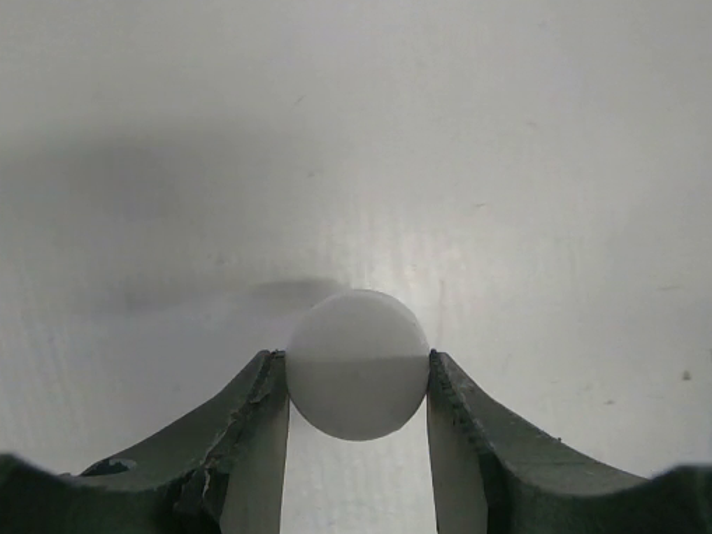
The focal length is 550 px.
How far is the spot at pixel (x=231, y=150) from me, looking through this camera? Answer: 7.0 inches
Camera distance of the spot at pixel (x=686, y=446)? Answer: 8.4 inches
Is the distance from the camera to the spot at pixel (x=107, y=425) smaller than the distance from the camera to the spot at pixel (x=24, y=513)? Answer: no
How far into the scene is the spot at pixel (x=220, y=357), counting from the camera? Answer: 6.9 inches
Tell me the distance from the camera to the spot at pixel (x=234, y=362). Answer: 7.0 inches
